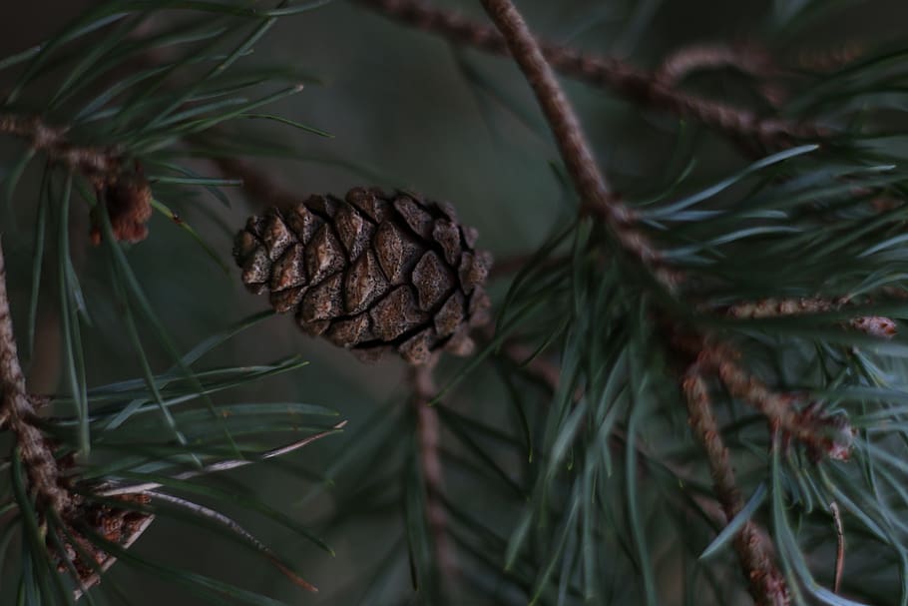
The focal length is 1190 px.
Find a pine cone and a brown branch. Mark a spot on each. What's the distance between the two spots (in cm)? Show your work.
Pine cone: at (371, 272), depth: about 21.5 cm
Brown branch: at (433, 468), depth: about 27.1 cm
Difference across the image: about 4.5 cm
Depth difference = 27.1 - 21.5 = 5.6 cm
Straight-line distance = sqrt(difference across the image^2 + depth difference^2) = sqrt(4.5^2 + 5.6^2) = 7.2 cm
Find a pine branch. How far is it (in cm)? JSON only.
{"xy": [812, 306], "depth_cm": 20.5}
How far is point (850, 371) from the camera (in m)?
0.214
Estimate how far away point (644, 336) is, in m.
0.207
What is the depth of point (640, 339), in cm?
20.6
